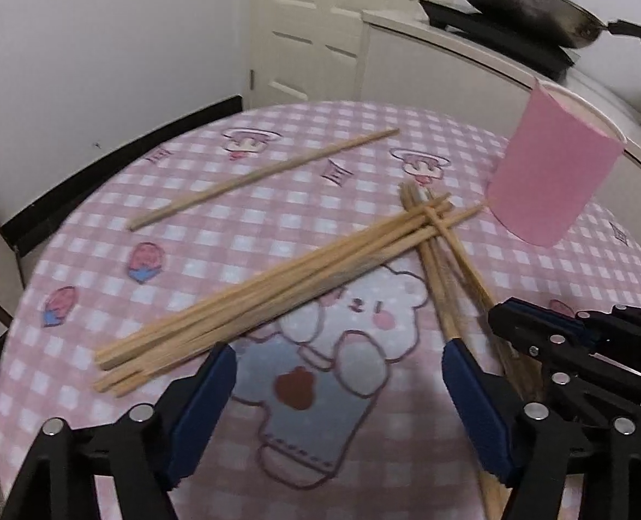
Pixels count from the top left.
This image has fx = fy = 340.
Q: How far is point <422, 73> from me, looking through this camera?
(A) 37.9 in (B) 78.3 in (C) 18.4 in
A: C
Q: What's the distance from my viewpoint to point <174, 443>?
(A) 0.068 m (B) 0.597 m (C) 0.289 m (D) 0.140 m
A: A
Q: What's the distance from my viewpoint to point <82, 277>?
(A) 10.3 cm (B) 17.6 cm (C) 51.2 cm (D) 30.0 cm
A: B
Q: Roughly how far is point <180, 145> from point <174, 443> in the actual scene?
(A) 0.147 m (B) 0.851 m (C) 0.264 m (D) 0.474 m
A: C
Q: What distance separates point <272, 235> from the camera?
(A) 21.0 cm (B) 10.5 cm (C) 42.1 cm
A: A
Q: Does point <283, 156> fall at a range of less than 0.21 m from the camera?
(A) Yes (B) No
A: B
